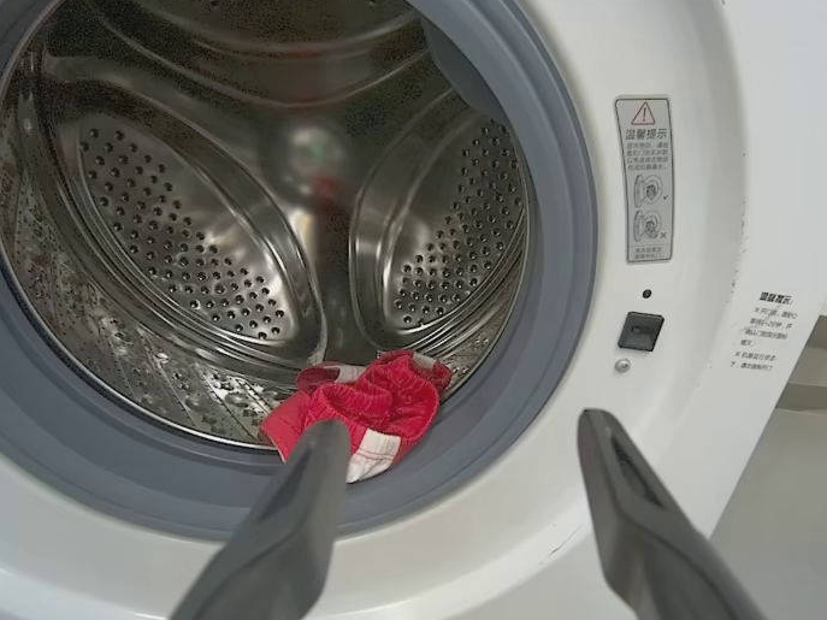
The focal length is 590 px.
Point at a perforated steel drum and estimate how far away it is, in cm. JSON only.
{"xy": [258, 193], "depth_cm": 54.1}
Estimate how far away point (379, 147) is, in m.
0.512
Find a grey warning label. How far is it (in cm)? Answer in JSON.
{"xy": [643, 112], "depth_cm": 25.3}
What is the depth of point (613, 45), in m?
0.239
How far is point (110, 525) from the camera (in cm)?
30.0
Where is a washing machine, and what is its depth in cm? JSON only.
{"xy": [167, 151], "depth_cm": 50.3}
